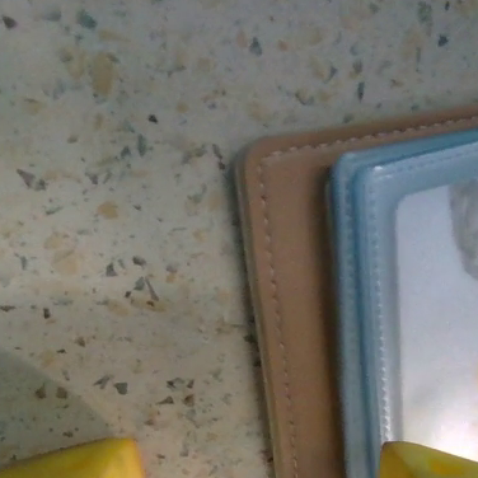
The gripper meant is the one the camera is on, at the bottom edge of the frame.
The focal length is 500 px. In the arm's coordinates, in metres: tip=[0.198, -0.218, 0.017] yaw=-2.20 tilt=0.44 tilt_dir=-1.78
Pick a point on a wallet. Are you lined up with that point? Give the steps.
Wallet: pixel (282, 170)
Spot straight below the gripper: (240, 445)
Offset right in the image ≈ 0.007 m
Offset up in the image ≈ 0.055 m
Image right, in the arm's axes = (cos(yaw), sin(yaw)) = (cos(-2.20), sin(-2.20)) = (-0.589, -0.808)
Image up, in the arm's axes = (-sin(yaw), cos(yaw)) = (0.808, -0.589)
Move = offset right · image right + offset up · image up = 0.007 · (-0.589, -0.808) + 0.055 · (0.808, -0.589) = (0.040, -0.038) m
New position = tip + move = (0.198, -0.218) + (0.040, -0.038) = (0.238, -0.256) m
Distance to move = √(0.040² + (-0.038)²) = 0.055 m
Lined up (within 0.02 m)? 0.055 ≥ 0.02, so no
